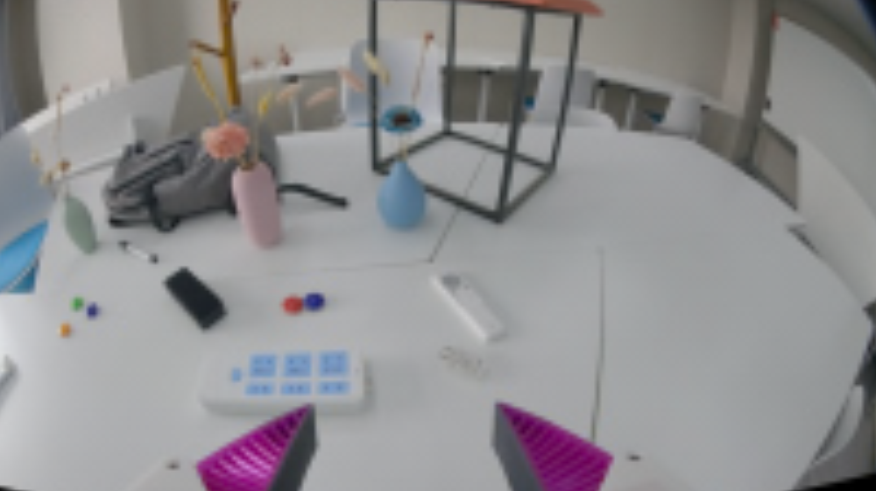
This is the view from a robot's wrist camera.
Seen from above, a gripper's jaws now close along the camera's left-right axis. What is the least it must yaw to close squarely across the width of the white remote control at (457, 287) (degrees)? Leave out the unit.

34

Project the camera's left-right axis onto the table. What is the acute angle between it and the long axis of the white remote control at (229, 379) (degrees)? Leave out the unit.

9

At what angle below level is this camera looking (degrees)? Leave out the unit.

38

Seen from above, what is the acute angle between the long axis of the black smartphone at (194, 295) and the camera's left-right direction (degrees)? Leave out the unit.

33

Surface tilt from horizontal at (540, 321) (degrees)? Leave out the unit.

0

